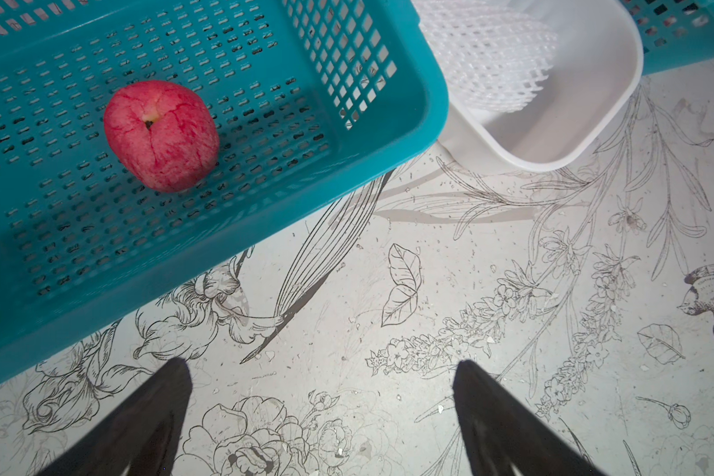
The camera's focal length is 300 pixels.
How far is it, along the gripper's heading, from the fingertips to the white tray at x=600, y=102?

About 7.2 inches

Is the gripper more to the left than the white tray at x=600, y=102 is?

Yes

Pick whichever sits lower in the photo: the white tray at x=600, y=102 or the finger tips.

The finger tips

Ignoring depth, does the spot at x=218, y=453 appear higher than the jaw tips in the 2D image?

No

